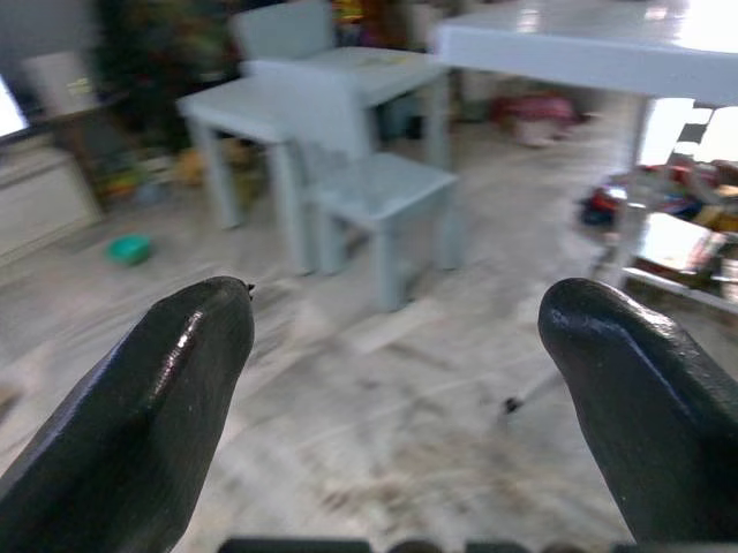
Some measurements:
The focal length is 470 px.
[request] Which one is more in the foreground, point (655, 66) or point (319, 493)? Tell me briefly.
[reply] Looks like point (655, 66).
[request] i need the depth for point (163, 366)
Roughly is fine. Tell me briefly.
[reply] 0.07 metres.
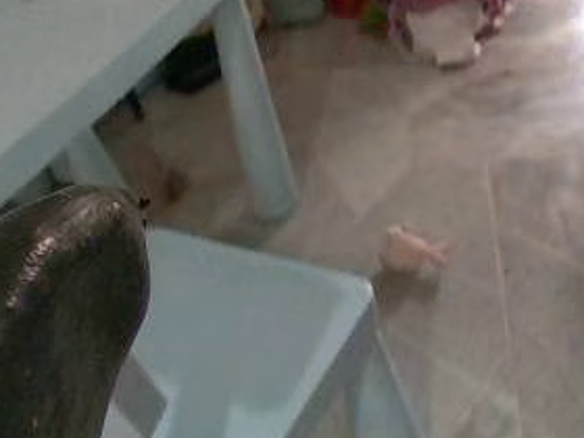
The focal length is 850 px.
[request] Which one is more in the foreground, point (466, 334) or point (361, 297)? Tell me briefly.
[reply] Looks like point (361, 297).
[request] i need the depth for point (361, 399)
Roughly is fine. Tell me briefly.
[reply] 0.89 metres.
